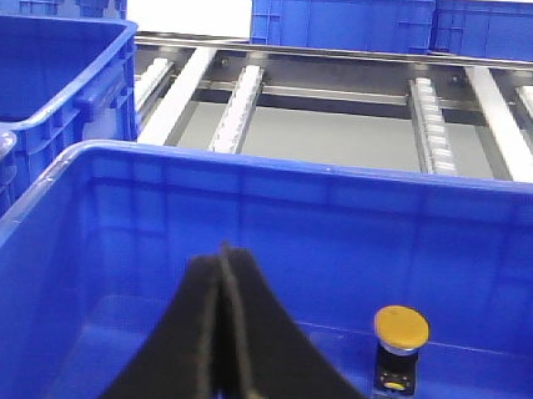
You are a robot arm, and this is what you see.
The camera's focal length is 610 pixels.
### depth check: moving the yellow button at (402, 327) to the blue box at (471, 28), does it go closer to the camera or farther from it?
farther

### Would a finger opening of 2 cm be too small for the yellow button at (402, 327)? Write 1 for yes and 0 for no.
1

### Left or right: which way does the blue box at (471, 28) travel to reach the crate at (313, 15) in this shot?
left

### Suppose the yellow button at (402, 327) doesn't move. Would the crate at (313, 15) have to travel farther from the camera or closer to the camera to reach it?
closer

